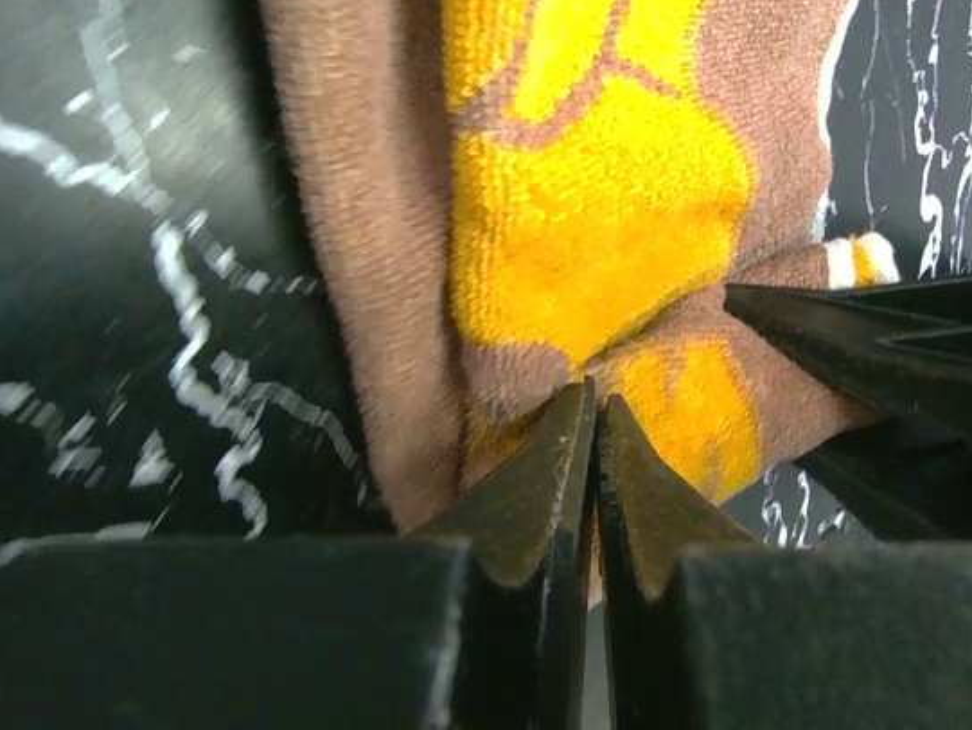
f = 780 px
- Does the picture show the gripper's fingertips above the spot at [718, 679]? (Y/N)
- Y
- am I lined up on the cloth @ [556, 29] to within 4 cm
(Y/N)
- N
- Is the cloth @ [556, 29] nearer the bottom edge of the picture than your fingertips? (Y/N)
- N
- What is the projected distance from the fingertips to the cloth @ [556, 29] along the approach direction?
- 0.027 m
